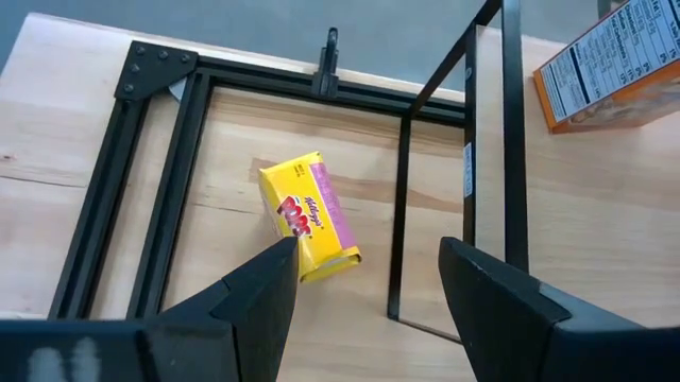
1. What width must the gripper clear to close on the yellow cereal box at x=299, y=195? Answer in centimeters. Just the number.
4.2
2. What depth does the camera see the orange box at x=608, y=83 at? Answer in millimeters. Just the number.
172
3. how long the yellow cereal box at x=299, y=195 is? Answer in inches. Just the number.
2.9
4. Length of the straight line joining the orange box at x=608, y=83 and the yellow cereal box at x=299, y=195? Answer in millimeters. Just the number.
174
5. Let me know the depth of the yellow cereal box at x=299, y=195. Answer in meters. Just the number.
0.207
